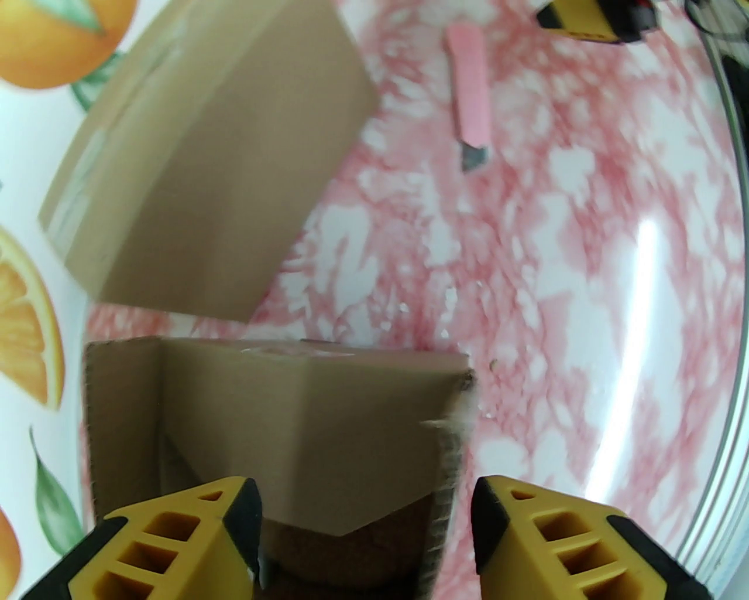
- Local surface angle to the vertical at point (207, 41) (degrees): 86
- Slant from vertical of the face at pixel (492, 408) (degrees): 90
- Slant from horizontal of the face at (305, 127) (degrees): 90
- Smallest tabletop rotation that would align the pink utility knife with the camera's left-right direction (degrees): 87
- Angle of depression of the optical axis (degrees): 75
